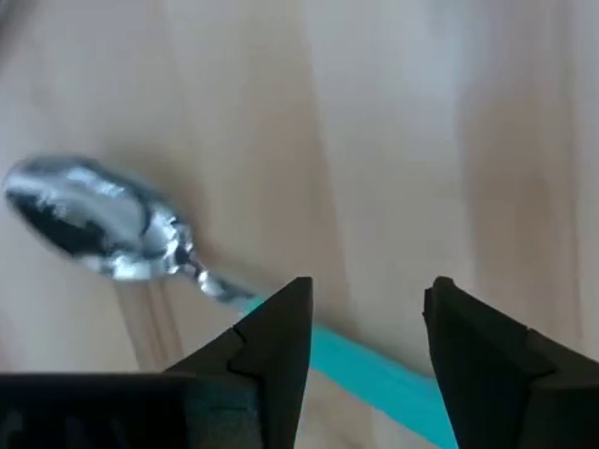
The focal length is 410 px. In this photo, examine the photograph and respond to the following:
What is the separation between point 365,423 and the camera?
0.153 m

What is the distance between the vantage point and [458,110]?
12.3 centimetres

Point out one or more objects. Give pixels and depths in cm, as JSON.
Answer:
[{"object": "turquoise-handled spoon", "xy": [112, 237], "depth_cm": 13.6}]

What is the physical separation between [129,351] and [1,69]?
10.6cm

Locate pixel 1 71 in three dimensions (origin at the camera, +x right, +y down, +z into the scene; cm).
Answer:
(-9.8, -5.0, 13.9)

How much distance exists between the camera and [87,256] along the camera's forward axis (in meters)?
0.139

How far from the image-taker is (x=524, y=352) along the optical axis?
2.47 inches

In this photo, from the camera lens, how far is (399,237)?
135mm

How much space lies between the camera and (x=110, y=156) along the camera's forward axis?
141mm

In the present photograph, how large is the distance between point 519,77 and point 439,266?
6.4 cm

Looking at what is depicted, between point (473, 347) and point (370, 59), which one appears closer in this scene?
point (473, 347)

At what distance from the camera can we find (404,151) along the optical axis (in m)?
0.128

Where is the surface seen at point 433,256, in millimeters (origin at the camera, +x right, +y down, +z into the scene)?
(46, 11, 135)

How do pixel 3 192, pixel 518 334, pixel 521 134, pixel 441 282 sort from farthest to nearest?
pixel 3 192 → pixel 521 134 → pixel 441 282 → pixel 518 334

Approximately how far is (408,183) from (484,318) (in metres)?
0.063

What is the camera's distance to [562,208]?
0.413ft

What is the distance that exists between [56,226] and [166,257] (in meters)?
0.035

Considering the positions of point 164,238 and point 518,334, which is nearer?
point 518,334
